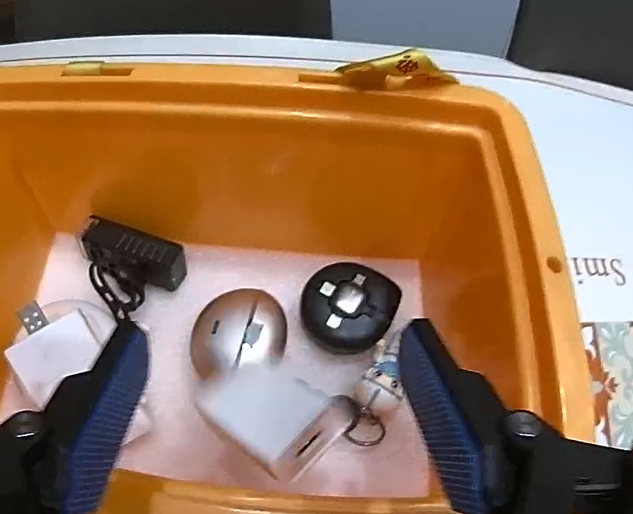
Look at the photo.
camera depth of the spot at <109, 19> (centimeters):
46.5
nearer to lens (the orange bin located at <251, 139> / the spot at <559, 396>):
spot at <559, 396>
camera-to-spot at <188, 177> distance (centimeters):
25.2
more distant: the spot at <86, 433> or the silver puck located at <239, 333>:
silver puck located at <239, 333>
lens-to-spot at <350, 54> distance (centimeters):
44.8
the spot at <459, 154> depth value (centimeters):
22.6
